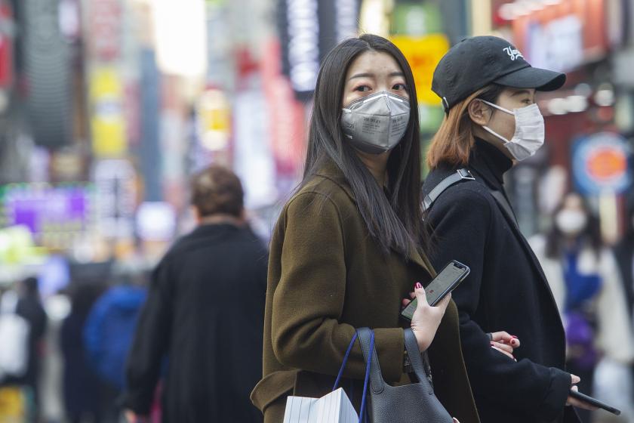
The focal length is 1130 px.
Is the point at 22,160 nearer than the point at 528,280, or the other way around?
the point at 528,280

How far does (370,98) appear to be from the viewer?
130 inches

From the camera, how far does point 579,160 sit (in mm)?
11656

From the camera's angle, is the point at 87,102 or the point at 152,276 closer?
the point at 152,276

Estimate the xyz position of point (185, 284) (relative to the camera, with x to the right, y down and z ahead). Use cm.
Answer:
(-72, 40, 614)

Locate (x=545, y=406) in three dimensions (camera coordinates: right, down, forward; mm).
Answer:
(737, 627, 3641)

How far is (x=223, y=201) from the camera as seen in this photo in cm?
642

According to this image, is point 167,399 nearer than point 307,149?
No

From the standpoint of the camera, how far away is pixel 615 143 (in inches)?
451

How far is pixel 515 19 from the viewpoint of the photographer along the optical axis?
1859 cm

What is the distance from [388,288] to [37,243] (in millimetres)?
39401

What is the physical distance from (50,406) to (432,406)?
11.5 metres

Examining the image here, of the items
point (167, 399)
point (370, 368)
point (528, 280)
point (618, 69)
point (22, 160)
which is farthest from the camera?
point (22, 160)

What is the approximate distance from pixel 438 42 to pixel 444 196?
759 cm

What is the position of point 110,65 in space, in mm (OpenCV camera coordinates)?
(-10214, -7227, 55812)

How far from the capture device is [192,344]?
6027 millimetres

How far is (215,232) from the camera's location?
6348 mm

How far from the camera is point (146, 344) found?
612cm

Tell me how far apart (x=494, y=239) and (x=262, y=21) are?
157 feet

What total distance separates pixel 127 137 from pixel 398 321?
2363 inches

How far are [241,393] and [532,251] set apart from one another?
2588 mm

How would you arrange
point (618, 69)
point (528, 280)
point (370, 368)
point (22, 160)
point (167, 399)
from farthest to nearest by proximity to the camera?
point (22, 160), point (618, 69), point (167, 399), point (528, 280), point (370, 368)

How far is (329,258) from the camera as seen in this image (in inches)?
122
